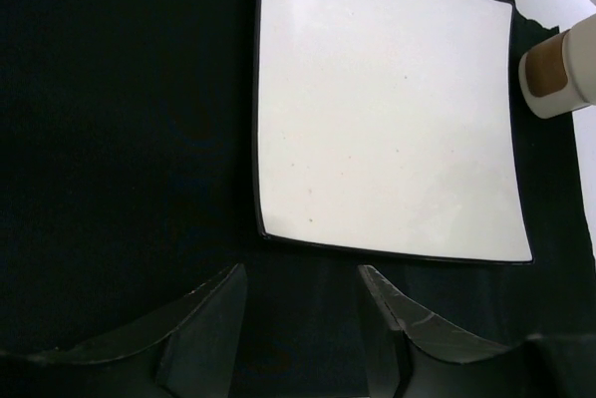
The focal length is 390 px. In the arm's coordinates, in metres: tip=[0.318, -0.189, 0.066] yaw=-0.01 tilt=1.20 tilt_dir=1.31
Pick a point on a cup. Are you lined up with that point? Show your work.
Cup: pixel (588, 57)
Spot straight below the gripper: (260, 284)
Gap right in the image ≈ 0.247 m
Gap up in the image ≈ 0.187 m
Image right, in the arm's axes = (cos(yaw), sin(yaw)) = (cos(-0.01), sin(-0.01)) = (1.000, -0.010)
Image up, in the arm's axes = (-sin(yaw), cos(yaw)) = (0.010, 1.000)
Move = gap right × image right + gap up × image up = 0.247 × (1.000, -0.010) + 0.187 × (0.010, 1.000) = (0.249, 0.185) m
Goal = tip + move = (0.318, -0.189) + (0.249, 0.185) = (0.567, -0.004) m
Distance to move = √(0.249² + 0.185²) = 0.310 m
Lined up (within 0.02 m)? 0.310 ≥ 0.02, so no
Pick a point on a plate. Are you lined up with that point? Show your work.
Plate: pixel (389, 117)
Spot straight below the gripper: (260, 284)
Gap right in the image ≈ 0.071 m
Gap up in the image ≈ 0.102 m
Image right, in the arm's axes = (cos(yaw), sin(yaw)) = (cos(-0.01), sin(-0.01)) = (1.000, -0.010)
Image up, in the arm's axes = (-sin(yaw), cos(yaw)) = (0.010, 1.000)
Move = gap right × image right + gap up × image up = 0.071 × (1.000, -0.010) + 0.102 × (0.010, 1.000) = (0.072, 0.101) m
Goal = tip + move = (0.318, -0.189) + (0.072, 0.101) = (0.390, -0.088) m
Distance to move = √(0.072² + 0.101²) = 0.124 m
Lined up (within 0.02 m)? 0.124 ≥ 0.02, so no
